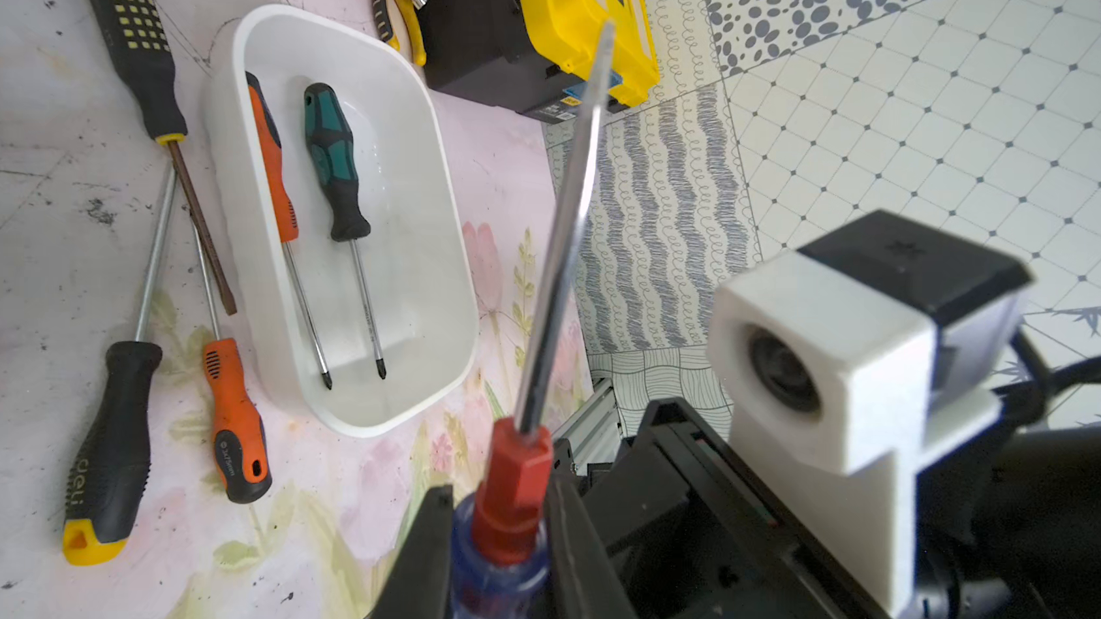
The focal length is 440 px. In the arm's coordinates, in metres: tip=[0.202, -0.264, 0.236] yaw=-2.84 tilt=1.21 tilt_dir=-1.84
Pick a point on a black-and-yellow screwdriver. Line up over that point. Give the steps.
Black-and-yellow screwdriver: pixel (115, 455)
Going straight down, the gripper lands at: (139, 495)
Gap right in the image ≈ -0.013 m
Gap up in the image ≈ 0.015 m
Image right, in the arm's axes = (cos(yaw), sin(yaw)) = (cos(-2.84), sin(-2.84)) = (-0.955, -0.297)
Image up, in the arm's axes = (-sin(yaw), cos(yaw)) = (0.297, -0.955)
Move = gap right × image right + gap up × image up = -0.013 × (-0.955, -0.297) + 0.015 × (0.297, -0.955) = (0.017, -0.010) m
New position = tip + move = (0.202, -0.264) + (0.017, -0.010) = (0.219, -0.274) m
Distance to move = √(0.017² + (-0.010)²) = 0.01972 m
Lined up before the move (within 0.02 m)? 0.01972 < 0.02, so yes
